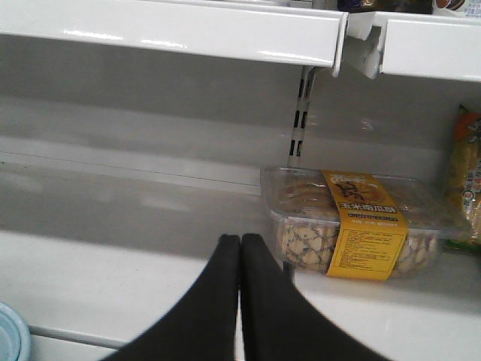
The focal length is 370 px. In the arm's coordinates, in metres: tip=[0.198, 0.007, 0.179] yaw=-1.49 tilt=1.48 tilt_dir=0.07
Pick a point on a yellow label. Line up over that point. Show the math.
Yellow label: at (373, 231)
Going straight down, the gripper lands: below the picture
Gap right in the picture ~ 0.163 m
Gap up in the picture ~ 0.238 m
Picture right, in the arm's axes = (cos(yaw), sin(yaw)) = (cos(-1.49), sin(-1.49)) = (0.081, -0.997)
Picture up, in the arm's axes = (-sin(yaw), cos(yaw)) = (0.997, 0.081)
Move = gap right * picture right + gap up * picture up = 0.163 * (0.081, -0.997) + 0.238 * (0.997, 0.081) = (0.250, -0.143) m
Target = tip + move = (0.198, 0.007) + (0.250, -0.143) = (0.448, -0.136) m
Distance to move = sqrt(0.250**2 + (-0.143)**2) = 0.288 m
Lined up already (within 0.02 m)? 0.288 >= 0.02, so no
